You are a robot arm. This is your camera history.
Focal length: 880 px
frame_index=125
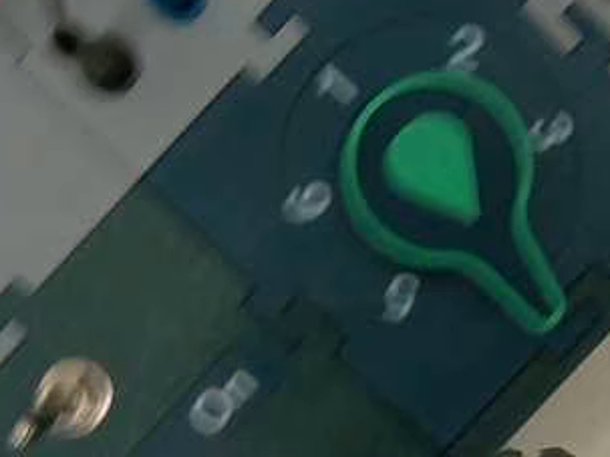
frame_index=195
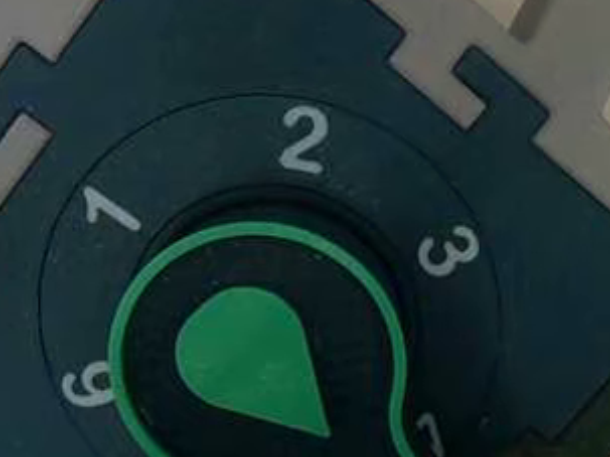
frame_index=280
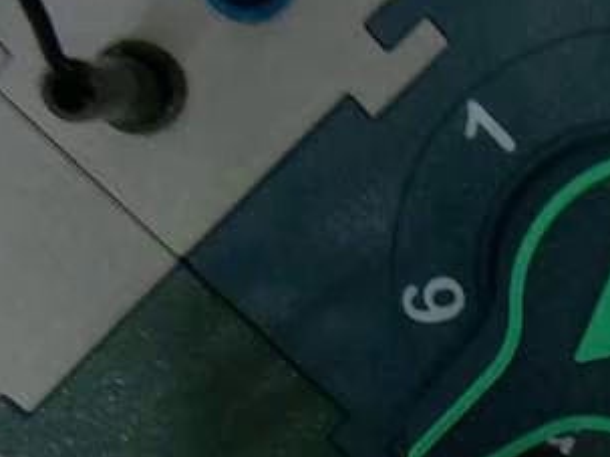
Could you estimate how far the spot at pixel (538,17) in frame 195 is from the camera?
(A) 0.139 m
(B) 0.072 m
(A)
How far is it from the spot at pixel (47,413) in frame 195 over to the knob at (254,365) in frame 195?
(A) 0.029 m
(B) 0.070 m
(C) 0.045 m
(C)
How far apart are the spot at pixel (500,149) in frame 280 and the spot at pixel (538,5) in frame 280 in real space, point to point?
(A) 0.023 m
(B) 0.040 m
(A)
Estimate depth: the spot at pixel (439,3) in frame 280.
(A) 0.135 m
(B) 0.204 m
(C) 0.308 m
(A)
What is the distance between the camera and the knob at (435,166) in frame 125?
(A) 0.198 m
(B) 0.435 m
(A)
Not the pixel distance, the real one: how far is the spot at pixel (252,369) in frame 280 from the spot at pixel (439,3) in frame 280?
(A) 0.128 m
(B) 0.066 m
(B)
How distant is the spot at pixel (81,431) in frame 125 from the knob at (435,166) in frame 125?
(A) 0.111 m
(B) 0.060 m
(A)
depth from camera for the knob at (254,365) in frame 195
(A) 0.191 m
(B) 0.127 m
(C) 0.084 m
(B)
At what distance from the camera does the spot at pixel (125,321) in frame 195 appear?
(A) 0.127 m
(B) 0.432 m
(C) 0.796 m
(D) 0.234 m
(A)
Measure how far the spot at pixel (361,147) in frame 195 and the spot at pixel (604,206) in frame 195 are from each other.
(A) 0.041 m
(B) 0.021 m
(A)
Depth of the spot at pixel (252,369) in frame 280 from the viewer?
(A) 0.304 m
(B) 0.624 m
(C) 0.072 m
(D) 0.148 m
(D)
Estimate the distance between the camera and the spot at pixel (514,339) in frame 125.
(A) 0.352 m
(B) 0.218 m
(B)
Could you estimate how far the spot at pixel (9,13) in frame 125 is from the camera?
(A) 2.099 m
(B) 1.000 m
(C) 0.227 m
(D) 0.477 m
(C)
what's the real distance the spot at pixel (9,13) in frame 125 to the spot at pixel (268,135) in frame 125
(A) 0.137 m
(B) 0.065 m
(B)
